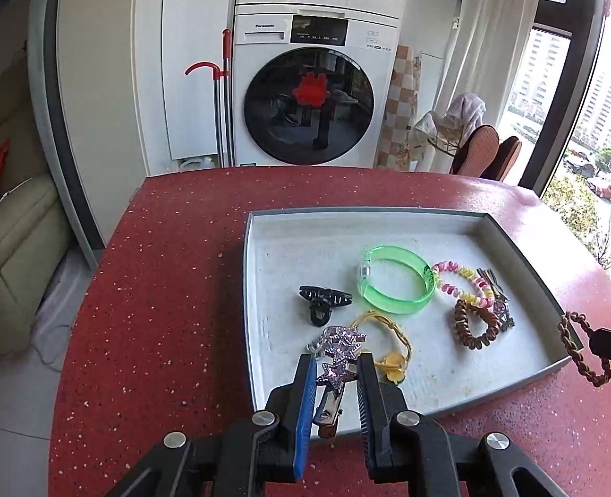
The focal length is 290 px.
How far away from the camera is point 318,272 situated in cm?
26.6

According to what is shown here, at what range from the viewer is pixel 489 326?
195mm

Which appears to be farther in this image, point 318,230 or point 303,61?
point 303,61

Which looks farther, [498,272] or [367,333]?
[498,272]

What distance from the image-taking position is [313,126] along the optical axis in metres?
1.072

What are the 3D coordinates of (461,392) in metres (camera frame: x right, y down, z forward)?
(0.116, 0.106, 0.177)

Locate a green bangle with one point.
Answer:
(395,279)

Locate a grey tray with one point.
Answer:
(258, 295)

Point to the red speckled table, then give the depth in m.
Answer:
[169,295], 0.245 m

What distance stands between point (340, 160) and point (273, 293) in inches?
41.15

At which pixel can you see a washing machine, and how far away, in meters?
(310, 87), 0.961 meters

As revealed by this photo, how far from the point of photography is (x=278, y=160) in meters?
1.158

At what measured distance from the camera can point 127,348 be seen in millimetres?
201

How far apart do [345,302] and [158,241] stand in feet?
0.713

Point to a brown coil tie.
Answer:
[476,326]

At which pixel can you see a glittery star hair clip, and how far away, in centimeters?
(339, 347), 12.6 centimeters

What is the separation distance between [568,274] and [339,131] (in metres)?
0.981

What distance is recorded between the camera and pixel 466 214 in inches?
12.43

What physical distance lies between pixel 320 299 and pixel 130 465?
19.3cm

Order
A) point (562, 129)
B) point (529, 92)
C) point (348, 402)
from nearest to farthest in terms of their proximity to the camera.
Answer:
point (348, 402)
point (562, 129)
point (529, 92)

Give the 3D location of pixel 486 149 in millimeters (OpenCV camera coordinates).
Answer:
(539, -324, 734)

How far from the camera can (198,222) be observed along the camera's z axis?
325 millimetres

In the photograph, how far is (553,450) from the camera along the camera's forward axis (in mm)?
127
